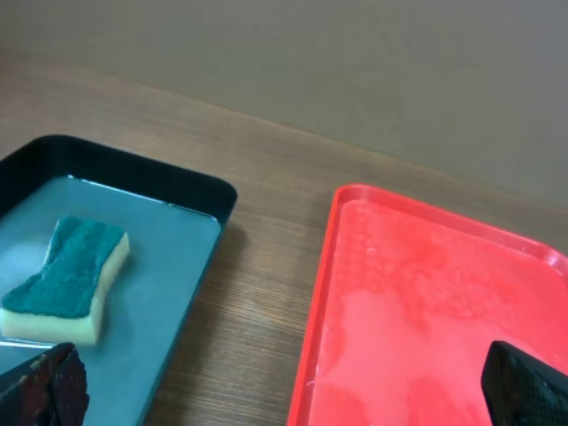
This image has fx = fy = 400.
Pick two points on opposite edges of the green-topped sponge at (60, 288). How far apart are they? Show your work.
True span ≈ 9.0 cm
Edge pixels: (42, 341), (86, 220)
Apparent span = √((86 − 42)² + (341 − 220)²) = 129 px
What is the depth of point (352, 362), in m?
0.294
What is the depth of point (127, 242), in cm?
30.9
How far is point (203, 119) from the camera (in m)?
0.557
